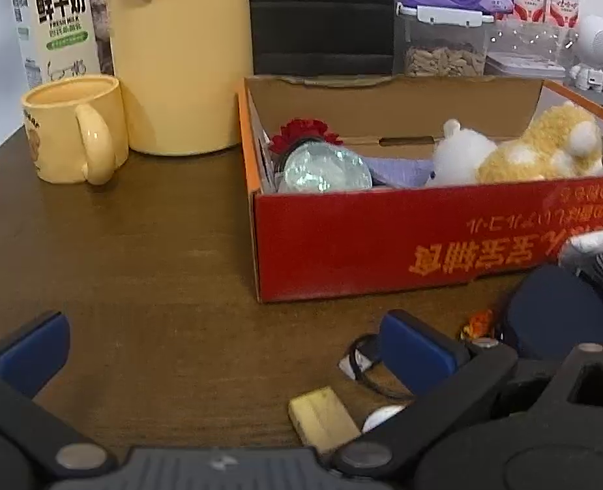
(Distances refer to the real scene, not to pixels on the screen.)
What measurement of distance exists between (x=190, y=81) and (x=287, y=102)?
3.57 inches

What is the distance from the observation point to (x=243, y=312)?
27.5cm

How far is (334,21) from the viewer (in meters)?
0.518

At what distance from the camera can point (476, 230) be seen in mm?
263

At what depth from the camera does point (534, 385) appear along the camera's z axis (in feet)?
0.296

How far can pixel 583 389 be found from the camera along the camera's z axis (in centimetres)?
9.0

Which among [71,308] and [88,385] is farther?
[71,308]

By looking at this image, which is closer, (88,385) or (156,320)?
(88,385)

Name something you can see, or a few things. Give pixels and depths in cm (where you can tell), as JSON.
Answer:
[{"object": "glass ball", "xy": [324, 167]}, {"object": "yellow jug", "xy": [178, 20], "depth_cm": 37.4}, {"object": "milk carton", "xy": [51, 10], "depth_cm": 42.1}, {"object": "wooden block", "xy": [324, 415], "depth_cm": 20.3}, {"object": "red-orange cardboard box", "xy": [458, 245], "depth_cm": 26.8}, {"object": "red flower", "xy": [305, 129], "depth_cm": 40.7}]

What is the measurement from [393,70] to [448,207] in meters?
0.374

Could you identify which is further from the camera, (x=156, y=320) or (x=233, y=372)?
(x=156, y=320)

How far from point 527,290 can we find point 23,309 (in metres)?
0.292

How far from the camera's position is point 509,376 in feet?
0.297

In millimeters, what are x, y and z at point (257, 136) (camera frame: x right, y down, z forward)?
(-32, -80, 349)

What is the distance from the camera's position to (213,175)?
1.360ft

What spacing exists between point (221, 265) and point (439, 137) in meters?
0.282

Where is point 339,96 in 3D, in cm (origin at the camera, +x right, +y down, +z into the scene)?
(3.8, -13.8, 44.0)

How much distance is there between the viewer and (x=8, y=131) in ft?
2.190
